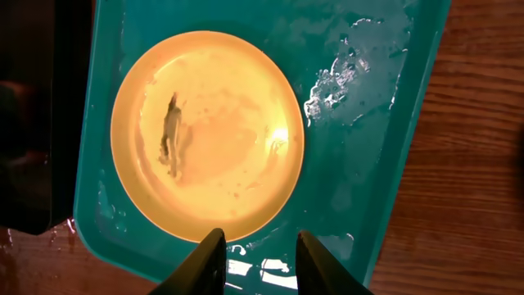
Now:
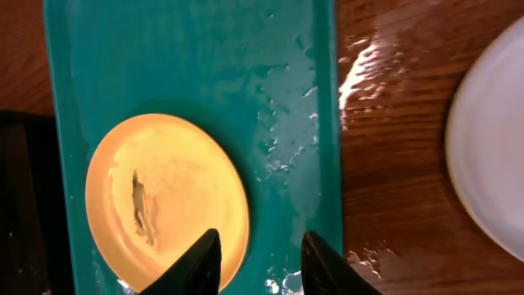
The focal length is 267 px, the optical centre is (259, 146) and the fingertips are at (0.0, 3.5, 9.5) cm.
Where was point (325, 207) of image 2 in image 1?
[378, 176]
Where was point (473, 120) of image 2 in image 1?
out of view
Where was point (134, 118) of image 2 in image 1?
[193, 33]
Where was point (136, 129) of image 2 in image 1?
[190, 48]
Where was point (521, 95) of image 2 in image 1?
out of view
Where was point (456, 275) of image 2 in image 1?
[488, 268]
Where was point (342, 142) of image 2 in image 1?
[419, 116]
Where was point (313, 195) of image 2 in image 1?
[369, 161]
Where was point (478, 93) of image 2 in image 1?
out of view
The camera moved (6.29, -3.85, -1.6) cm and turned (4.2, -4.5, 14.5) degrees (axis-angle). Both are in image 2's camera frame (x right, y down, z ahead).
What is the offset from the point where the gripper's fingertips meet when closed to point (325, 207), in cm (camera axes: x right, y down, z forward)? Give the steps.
Same point in image 1: (378, 176)
Lens distortion: small
Without the rotation = (378, 176) rotated by (-4.2, 4.5, -14.5) degrees = (411, 162)
Disparity in x = 411 − 325 = 86 px
Pixels from centre = 411 − 259 = 152 px
Depth = (focal length × move right − pixels from centre × move ahead) / disparity = (267 × 6.29 − 152 × (-1.6)) / 86 = (1679.43 − (-243.2)) / 86 = 1922.63 / 86 = 22.4 cm
Right of the camera = (x − centre x) × depth / focal length = (325 − 259) × 22.4 / 267 = 5.5 cm
Down from the camera = (y − centre y) × depth / focal length = (207 − 146) × 22.4 / 267 = 5.1 cm
Offset = (right, down, depth) − fingertips = (5.5, 5.1, 22.4) − (0.0, 3.5, 9.5) = (5.5, 1.6, 12.9) cm
Between the fingers? no
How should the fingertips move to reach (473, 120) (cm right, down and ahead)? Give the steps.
Same point in image 1: out of view, so can't triangulate
Estimated depth ≈ 17.5 cm
Right of the camera ≈ 14.2 cm
Down from the camera ≈ -1.7 cm
Offset = (right, down, depth) − fingertips = (14.2, -1.7, 17.5) − (0.0, 3.5, 9.5) = (14.2, -5.2, 8.0) cm
Between the fingers? no
